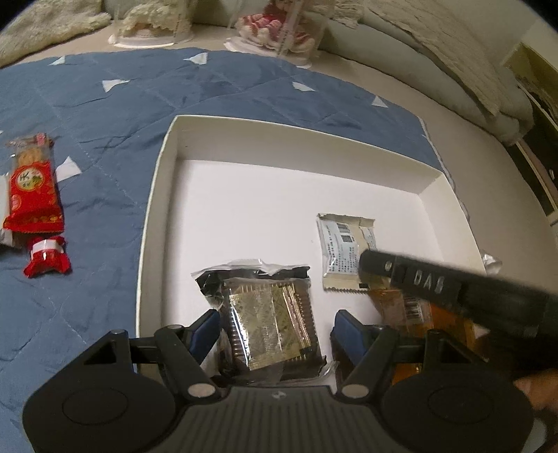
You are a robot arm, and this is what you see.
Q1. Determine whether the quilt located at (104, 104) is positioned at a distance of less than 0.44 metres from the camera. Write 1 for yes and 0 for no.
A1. 1

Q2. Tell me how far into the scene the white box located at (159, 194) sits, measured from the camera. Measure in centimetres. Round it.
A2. Approximately 16 centimetres.

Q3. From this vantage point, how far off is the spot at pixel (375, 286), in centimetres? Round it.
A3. Around 21 centimetres.

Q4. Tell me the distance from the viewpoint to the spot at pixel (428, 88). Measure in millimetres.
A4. Estimated at 644 millimetres.

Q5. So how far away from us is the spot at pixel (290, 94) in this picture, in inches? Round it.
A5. It's about 12 inches away.

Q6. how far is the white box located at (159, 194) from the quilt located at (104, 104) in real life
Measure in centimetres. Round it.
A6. My estimate is 19 centimetres.

